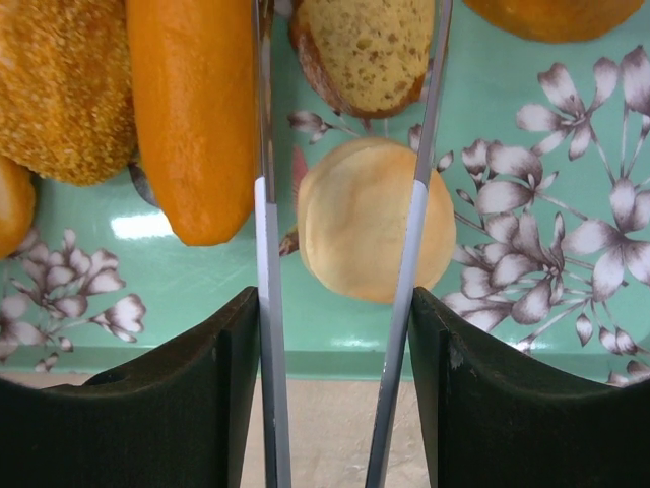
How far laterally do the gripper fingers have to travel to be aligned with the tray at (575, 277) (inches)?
right: 5.3 in
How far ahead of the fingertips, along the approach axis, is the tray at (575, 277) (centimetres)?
6.0 cm
